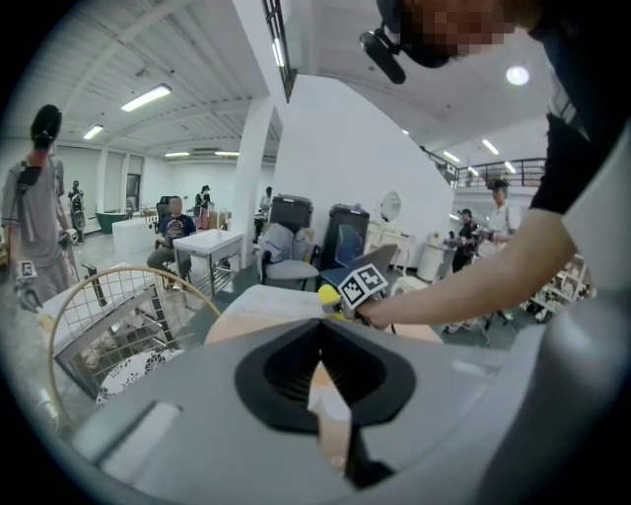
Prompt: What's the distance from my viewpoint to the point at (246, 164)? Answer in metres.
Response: From the lens, the point at (246, 164) is about 1.58 m away.

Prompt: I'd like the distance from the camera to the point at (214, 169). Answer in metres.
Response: As far as I can tell, the point at (214, 169) is 4.25 m from the camera.

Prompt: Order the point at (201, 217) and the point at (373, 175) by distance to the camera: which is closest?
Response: Of the point at (201, 217) and the point at (373, 175), the one in front from the camera's view is the point at (373, 175).

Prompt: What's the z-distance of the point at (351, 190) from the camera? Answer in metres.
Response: The estimated depth of the point at (351, 190) from the camera is 2.59 m.

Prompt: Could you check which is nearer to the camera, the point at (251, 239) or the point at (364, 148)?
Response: Of the point at (251, 239) and the point at (364, 148), the lower depth value goes to the point at (251, 239).

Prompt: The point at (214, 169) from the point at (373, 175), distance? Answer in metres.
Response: The 3D distance between the point at (214, 169) and the point at (373, 175) comes to 5.11 m.

